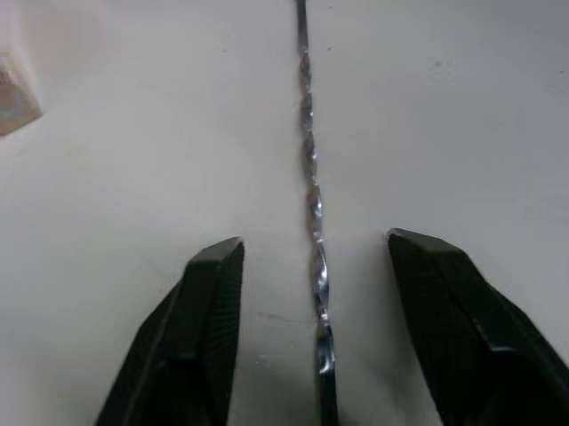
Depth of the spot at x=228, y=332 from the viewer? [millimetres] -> 72
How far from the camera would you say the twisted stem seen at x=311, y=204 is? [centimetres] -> 11.3
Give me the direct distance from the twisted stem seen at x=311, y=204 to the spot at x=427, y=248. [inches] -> 1.8
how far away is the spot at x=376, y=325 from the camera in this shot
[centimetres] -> 9.6
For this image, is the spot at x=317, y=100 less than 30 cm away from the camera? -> yes
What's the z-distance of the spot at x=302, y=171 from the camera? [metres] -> 0.119
